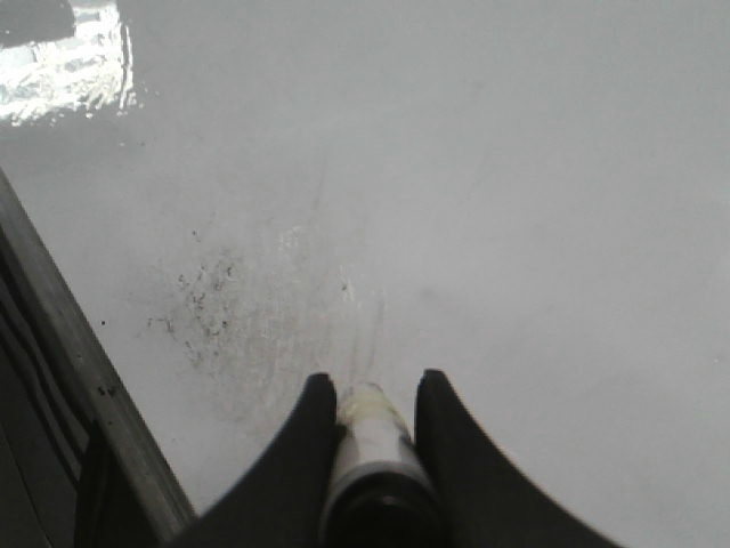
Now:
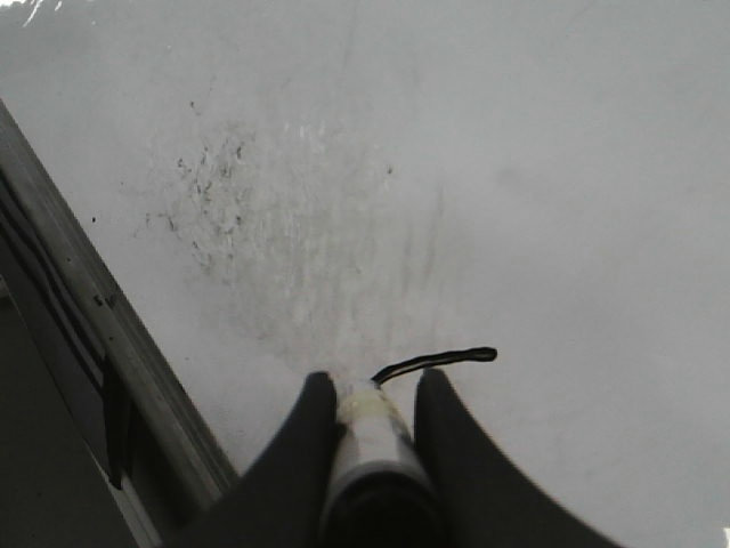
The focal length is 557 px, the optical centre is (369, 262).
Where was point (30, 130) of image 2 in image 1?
[55, 249]
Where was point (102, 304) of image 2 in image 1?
[104, 393]
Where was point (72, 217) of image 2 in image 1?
[85, 321]
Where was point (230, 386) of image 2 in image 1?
[209, 462]
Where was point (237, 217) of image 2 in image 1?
[224, 322]
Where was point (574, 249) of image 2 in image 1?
[475, 348]
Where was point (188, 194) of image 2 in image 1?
[185, 303]
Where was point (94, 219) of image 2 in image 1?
[103, 323]
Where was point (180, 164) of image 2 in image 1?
[181, 279]
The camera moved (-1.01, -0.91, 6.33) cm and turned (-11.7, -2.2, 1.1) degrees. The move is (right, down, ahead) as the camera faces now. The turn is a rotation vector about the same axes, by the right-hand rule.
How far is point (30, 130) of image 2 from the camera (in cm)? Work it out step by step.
Same point in image 1: (55, 249)
Lens distortion: small
With the camera's turn undone = (55, 249) rotated by (11.7, 2.2, -1.1) degrees = (74, 140)
Disparity in x = 74 − 30 = 44 px
Pixels from centre = 74 − 369 = -295 px
Depth = (focal length × move right − pixels from centre × move ahead) ÷ disparity = (557 × (-1.01) − (-295) × 6.33) ÷ 44 = (-562.57 − (-1867.35)) ÷ 44 = 1304.78 ÷ 44 = 29.7 cm
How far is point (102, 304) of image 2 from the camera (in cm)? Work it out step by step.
Same point in image 1: (104, 393)
Lens distortion: small
With the camera's turn undone = (104, 393) rotated by (11.7, 2.2, -1.1) degrees = (138, 280)
Disparity in x = 138 − 102 = 36 px
Pixels from centre = 138 − 369 = -231 px
Depth = (focal length × move right − pixels from centre × move ahead) ÷ disparity = (557 × (-1.01) − (-231) × 6.33) ÷ 36 = (-562.57 − (-1462.23)) ÷ 36 = 899.66 ÷ 36 = 25.0 cm
